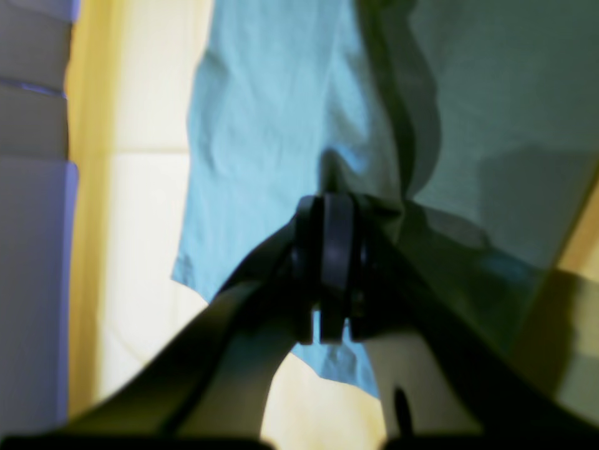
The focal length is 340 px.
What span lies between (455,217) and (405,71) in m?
0.069

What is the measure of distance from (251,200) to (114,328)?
30.1 cm

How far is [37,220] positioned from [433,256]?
592 mm

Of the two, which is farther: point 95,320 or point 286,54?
point 95,320

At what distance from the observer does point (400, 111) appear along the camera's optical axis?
0.148 meters

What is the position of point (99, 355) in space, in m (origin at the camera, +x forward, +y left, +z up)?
(0.463, 0.260, -0.171)

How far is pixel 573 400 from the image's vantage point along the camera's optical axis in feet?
0.384

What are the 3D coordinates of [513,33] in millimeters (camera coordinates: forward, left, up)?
(129, -86, 77)

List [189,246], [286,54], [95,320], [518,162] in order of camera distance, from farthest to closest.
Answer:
[95,320]
[189,246]
[286,54]
[518,162]

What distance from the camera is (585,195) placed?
11.6cm

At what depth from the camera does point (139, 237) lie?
1.274 feet

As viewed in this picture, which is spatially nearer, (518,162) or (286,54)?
(518,162)

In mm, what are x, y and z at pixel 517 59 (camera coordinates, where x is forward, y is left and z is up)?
(129, -88, 67)

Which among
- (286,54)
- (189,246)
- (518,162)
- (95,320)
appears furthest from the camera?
(95,320)

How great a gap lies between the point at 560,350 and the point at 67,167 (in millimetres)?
643

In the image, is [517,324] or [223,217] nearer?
[517,324]

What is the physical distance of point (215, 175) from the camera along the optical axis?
0.269 m

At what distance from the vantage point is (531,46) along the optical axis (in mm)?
126

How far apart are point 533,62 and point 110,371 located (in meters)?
0.513

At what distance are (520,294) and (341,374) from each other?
0.098m

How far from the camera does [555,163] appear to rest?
12.2 cm

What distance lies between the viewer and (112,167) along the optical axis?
1.438ft

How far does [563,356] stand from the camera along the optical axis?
0.120m
